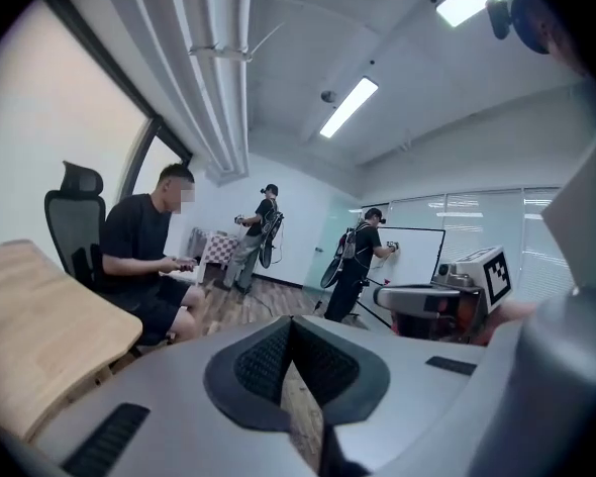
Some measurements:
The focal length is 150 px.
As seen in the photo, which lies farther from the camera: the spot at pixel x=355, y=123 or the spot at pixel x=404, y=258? spot at pixel x=355, y=123
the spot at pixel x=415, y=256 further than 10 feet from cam no
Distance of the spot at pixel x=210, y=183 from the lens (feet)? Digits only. 7.7
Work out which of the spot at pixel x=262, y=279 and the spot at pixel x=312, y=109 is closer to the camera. spot at pixel x=312, y=109
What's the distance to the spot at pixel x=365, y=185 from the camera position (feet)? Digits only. 12.0
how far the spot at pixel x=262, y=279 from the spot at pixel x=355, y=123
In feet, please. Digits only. 11.8
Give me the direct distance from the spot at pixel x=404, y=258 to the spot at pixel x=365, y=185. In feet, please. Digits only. 7.9
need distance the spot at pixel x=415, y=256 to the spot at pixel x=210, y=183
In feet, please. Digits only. 10.9
